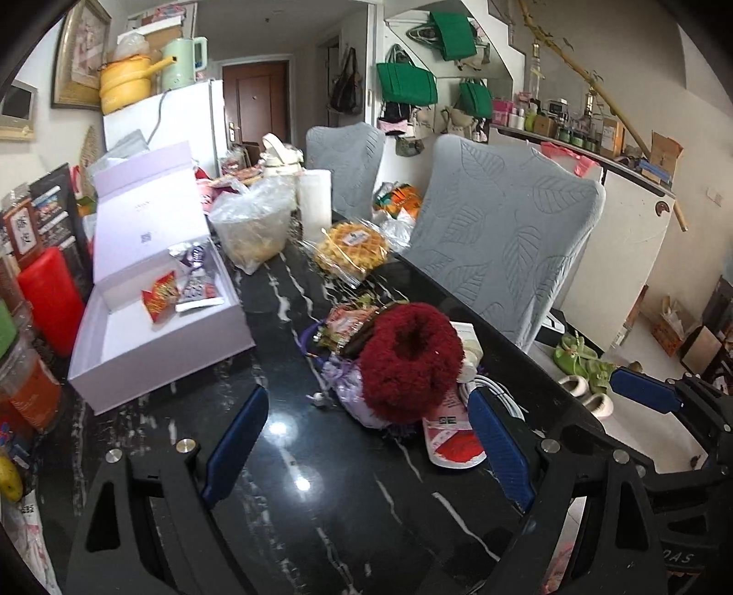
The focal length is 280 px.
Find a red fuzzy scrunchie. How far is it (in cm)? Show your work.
Pixel: (411, 360)
Endpoints: (366, 344), (454, 383)
Apparent span = sqrt((454 - 366)^2 + (383 - 344)^2) = 96 px
Actual span ≈ 7.0 cm
Depth = focal length * actual span / apparent span = 280 * 7.0 / 96 = 20.4 cm
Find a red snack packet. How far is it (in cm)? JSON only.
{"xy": [164, 294], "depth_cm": 30.4}
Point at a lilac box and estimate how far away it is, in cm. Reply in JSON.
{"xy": [149, 207], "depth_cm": 36.9}
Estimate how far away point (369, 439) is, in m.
0.212
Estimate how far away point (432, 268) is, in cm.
65.5
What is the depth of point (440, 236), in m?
0.640
